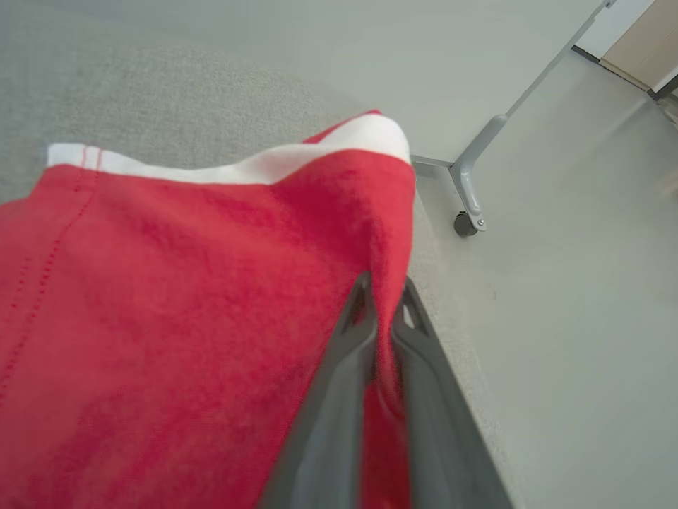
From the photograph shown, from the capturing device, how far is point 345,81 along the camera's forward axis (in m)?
0.607

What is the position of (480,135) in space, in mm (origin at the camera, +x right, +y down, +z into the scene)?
(325, -274, 777)

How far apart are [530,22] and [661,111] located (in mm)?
2947

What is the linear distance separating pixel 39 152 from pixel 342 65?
20.05 inches

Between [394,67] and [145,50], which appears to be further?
[394,67]

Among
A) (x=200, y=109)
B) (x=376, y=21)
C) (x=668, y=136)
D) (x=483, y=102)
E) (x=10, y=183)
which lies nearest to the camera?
(x=10, y=183)

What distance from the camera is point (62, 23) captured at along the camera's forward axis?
9.18 inches

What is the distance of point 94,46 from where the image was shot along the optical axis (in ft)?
0.763

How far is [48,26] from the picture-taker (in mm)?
227

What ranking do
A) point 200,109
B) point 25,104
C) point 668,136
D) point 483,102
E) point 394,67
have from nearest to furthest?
point 25,104 < point 200,109 < point 394,67 < point 483,102 < point 668,136

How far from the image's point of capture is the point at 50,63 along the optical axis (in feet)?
0.688

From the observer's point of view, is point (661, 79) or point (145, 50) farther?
point (661, 79)

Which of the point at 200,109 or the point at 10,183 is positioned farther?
the point at 200,109

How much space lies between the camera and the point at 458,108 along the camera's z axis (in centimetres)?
69.8

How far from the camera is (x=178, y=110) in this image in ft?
0.753

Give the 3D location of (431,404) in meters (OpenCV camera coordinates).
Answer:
(0.017, 0.027, 0.062)

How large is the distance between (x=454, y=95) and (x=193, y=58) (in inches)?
21.56

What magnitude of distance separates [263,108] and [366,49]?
0.387 m

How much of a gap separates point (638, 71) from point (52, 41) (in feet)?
11.043

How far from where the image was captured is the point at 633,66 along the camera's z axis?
2276 millimetres

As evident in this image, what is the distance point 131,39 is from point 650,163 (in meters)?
2.390

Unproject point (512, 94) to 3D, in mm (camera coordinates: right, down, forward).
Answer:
(355, -328, 684)

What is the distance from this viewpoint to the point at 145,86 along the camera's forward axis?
23.0 centimetres
